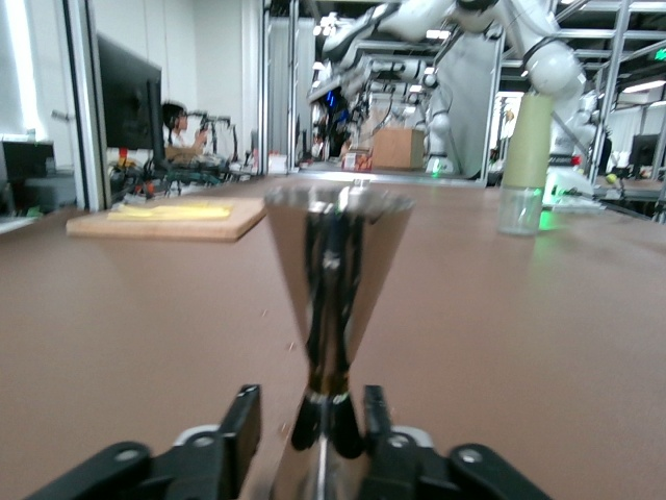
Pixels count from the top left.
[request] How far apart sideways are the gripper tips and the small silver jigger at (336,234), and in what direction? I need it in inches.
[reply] 0.4 in to the right
